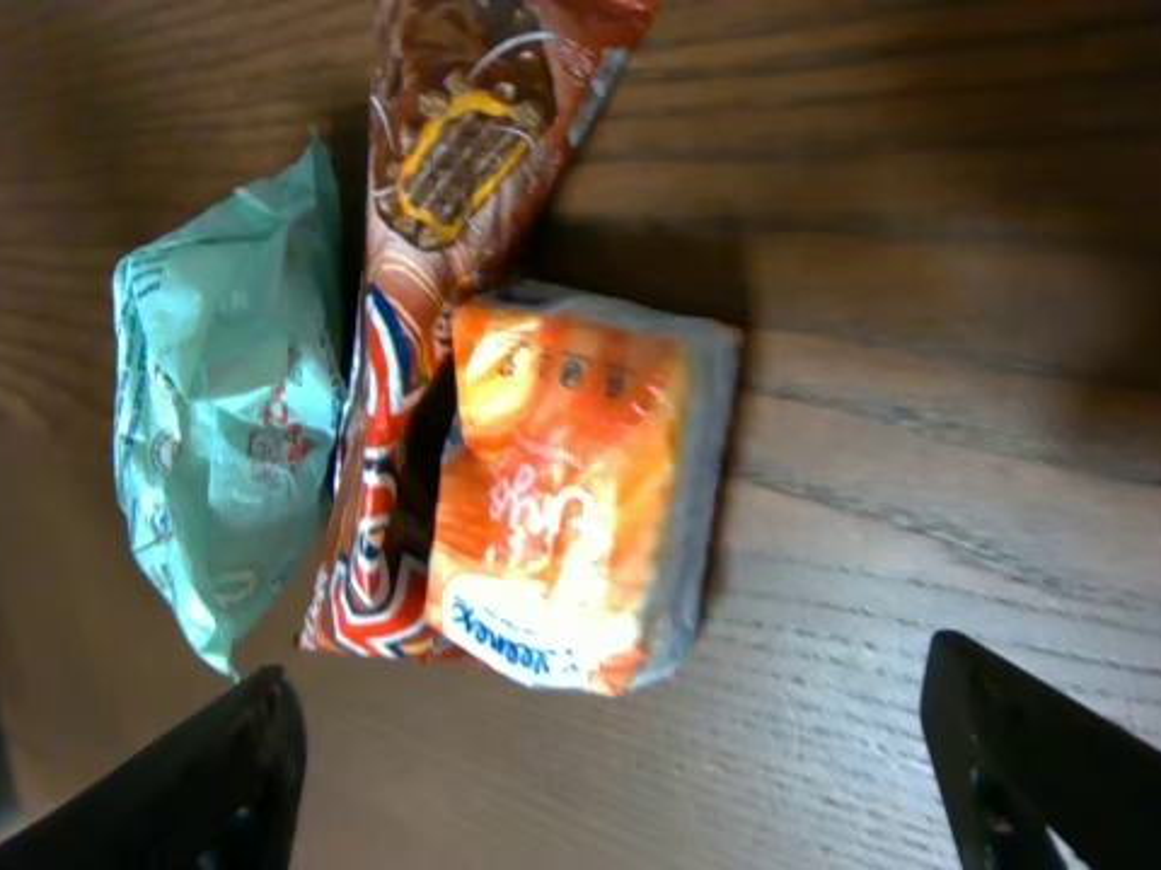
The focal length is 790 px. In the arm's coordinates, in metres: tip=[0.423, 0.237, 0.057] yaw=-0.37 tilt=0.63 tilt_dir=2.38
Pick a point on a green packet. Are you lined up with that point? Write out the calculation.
Green packet: pixel (228, 315)
Going straight down, the gripper lands at: (786, 558)
Offset right in the picture ≈ -0.092 m
Offset up in the picture ≈ 0.045 m
Picture right, in the arm's axes = (cos(yaw), sin(yaw)) = (cos(-0.37), sin(-0.37)) = (0.932, -0.362)
Picture up, in the arm's axes = (-sin(yaw), cos(yaw)) = (0.362, 0.932)
Move = offset right × picture right + offset up × picture up = -0.092 × (0.932, -0.362) + 0.045 × (0.362, 0.932) = (-0.069, 0.075) m
Goal = tip + move = (0.423, 0.237) + (-0.069, 0.075) = (0.354, 0.312) m
Distance to move = √((-0.069)² + 0.075²) = 0.102 m
Lined up (within 0.02 m)? 0.102 ≥ 0.02, so no
